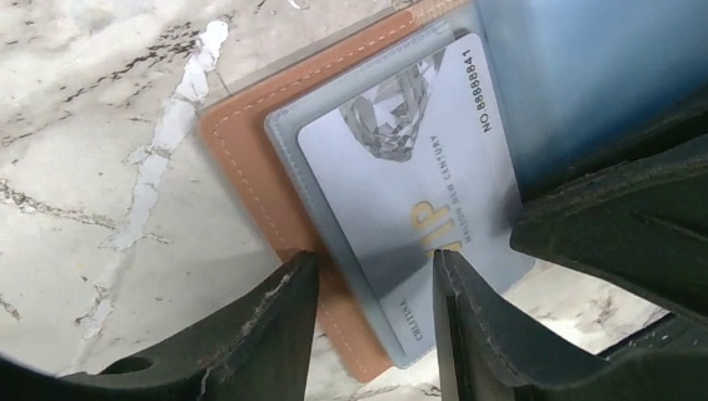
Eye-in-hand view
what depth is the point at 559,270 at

7.6 inches

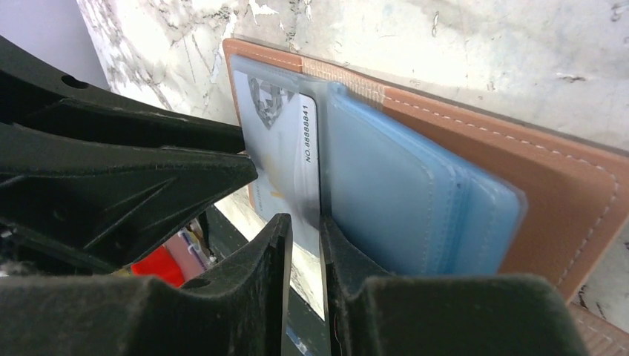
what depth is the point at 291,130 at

5.3 inches

